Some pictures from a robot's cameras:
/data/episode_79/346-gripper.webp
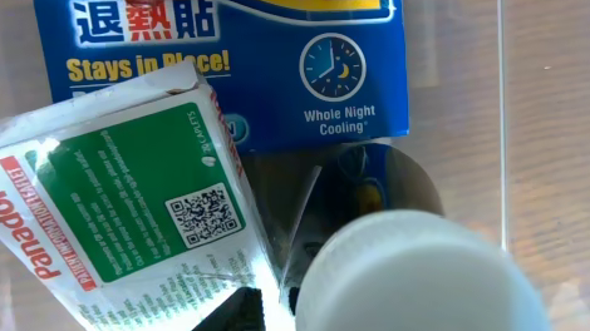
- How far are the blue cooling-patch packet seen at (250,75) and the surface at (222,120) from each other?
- Roughly 3.2 centimetres in a straight line.
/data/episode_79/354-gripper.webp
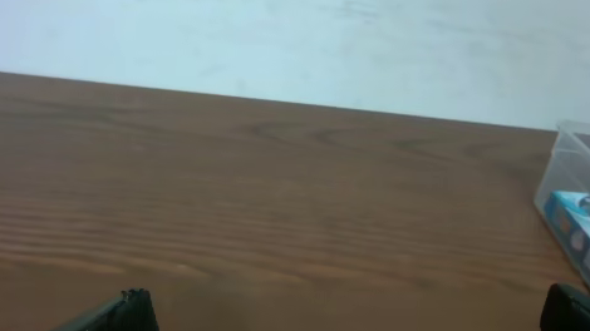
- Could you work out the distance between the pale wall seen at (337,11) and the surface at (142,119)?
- 28.8 centimetres
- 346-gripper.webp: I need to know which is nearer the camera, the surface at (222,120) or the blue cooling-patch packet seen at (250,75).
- Closer: the surface at (222,120)
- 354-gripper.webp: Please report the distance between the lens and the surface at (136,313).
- That's 9.3 centimetres.
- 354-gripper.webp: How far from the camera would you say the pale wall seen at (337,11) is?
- It's about 54.4 centimetres away.
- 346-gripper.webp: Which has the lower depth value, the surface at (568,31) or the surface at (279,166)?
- The surface at (279,166), by the look of it.
